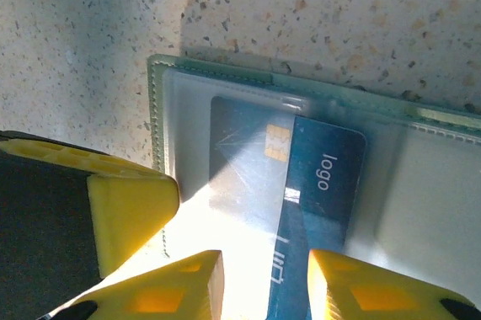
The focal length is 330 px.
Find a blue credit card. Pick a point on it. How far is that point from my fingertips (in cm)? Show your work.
Where the fingertips would meet: pixel (265, 266), depth: about 9.3 cm
Blue credit card: pixel (325, 152), depth: about 9.6 cm
Ahead = object depth - fingertip depth = 9.6 - 9.3 = 0.3 cm
Right of the fingertips: about 1.7 cm
Down from the fingertips: about -3.2 cm
Straight-line distance = sqrt(ahead^2 + right^2 + down^2) = sqrt(0.3^2 + 1.7^2 + (-3.2)^2) = 3.6 cm
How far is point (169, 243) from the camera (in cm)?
16.2
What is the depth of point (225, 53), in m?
0.12
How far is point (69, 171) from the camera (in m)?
0.10
